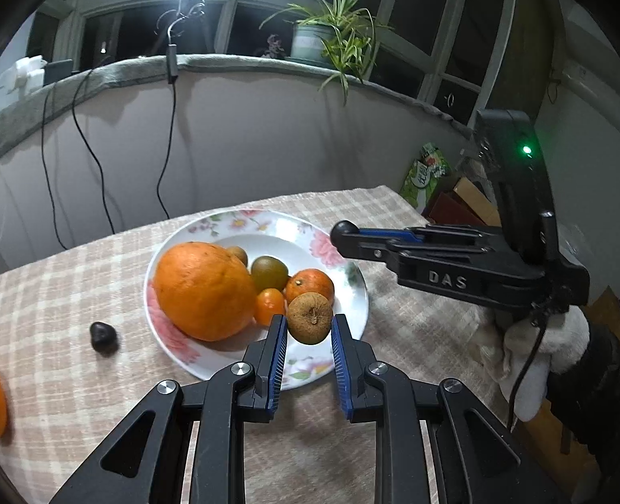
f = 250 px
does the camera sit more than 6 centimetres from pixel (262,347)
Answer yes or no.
Yes.
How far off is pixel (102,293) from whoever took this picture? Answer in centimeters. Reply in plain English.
It's roughly 16.8 centimetres from the lens.
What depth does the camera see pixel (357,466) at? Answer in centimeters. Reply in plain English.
The depth is 11.8 centimetres.
